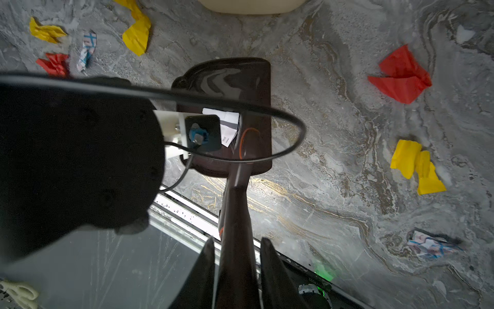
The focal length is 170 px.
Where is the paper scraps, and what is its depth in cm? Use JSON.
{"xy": [400, 75], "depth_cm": 23.6}
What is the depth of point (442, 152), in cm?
25.2
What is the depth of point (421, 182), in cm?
25.9
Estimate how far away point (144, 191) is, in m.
0.09
